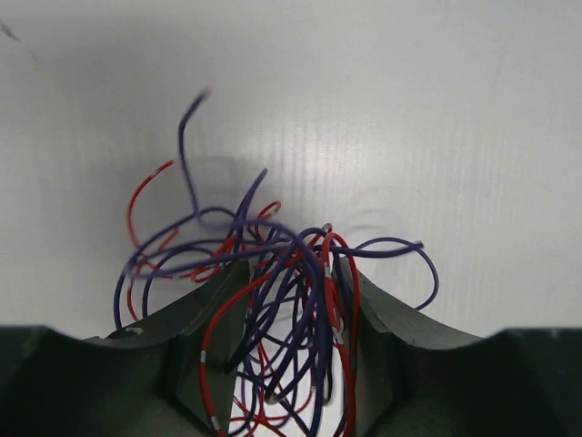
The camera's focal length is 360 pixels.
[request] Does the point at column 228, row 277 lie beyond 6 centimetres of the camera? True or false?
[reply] true
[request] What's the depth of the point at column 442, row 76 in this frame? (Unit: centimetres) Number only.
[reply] 16.2
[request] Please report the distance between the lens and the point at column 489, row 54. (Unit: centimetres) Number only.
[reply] 16.5
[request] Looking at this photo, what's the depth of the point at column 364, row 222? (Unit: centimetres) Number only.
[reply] 16.9
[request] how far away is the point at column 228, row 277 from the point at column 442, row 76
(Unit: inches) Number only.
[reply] 5.2
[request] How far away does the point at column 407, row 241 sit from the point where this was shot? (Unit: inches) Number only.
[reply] 7.0
